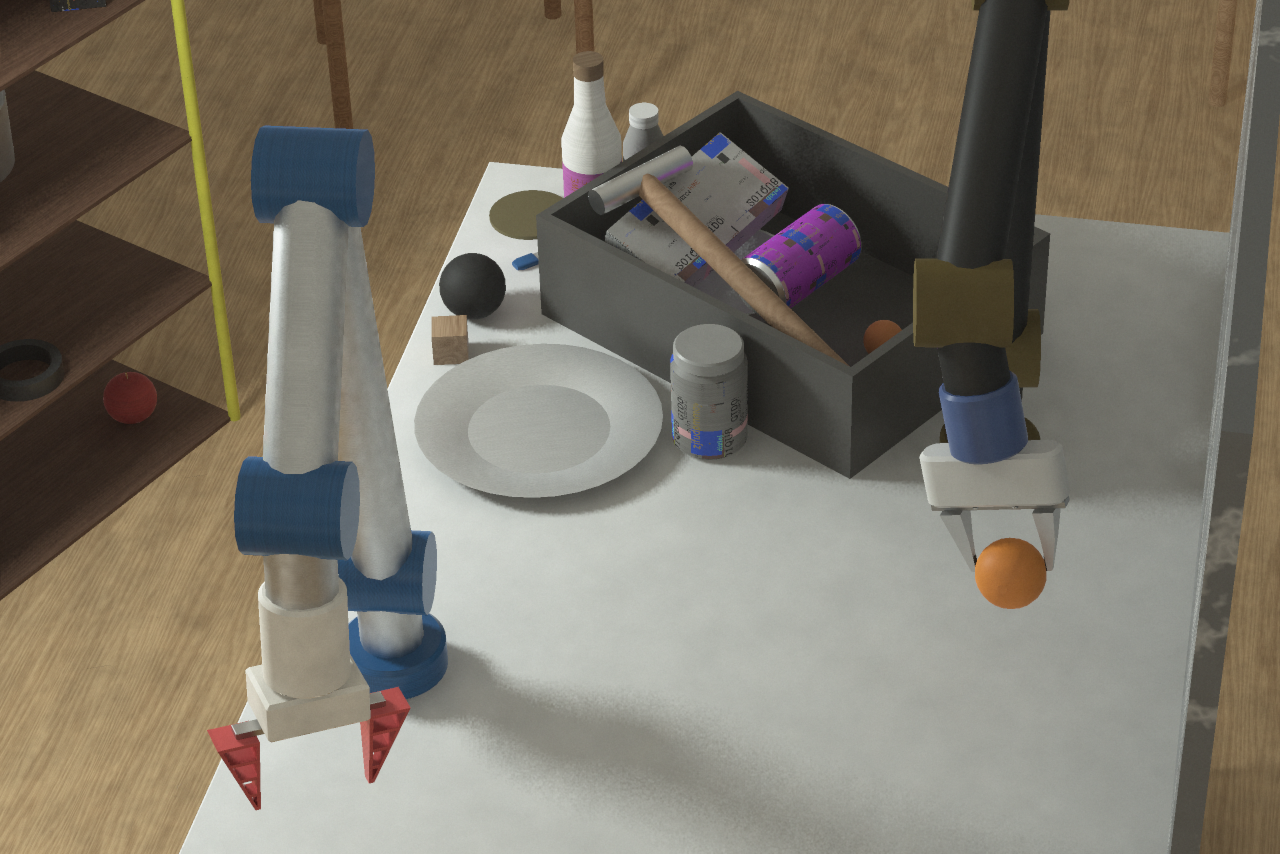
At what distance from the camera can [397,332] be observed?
4354 mm

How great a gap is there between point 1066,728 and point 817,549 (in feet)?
1.017

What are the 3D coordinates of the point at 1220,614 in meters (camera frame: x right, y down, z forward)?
(0.385, 0.124, 2.004)

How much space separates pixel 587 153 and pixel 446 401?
0.300m

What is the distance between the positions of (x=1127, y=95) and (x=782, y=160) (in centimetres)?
181.4

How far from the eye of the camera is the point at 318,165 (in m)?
2.170

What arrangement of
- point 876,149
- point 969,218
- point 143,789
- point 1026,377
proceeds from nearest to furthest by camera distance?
point 969,218 < point 1026,377 < point 143,789 < point 876,149

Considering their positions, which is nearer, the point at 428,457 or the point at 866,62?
the point at 428,457

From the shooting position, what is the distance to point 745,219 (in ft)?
9.765

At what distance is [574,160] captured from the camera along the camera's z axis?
3020 millimetres

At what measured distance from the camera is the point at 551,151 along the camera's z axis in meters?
4.718

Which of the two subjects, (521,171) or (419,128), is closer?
(521,171)

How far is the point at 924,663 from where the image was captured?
2.619 metres

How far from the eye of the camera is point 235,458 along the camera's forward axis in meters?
4.136

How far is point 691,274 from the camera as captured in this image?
293.6 centimetres

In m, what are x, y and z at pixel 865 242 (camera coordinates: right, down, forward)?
(0.231, -0.189, 3.092)

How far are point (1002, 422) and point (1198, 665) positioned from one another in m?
0.443
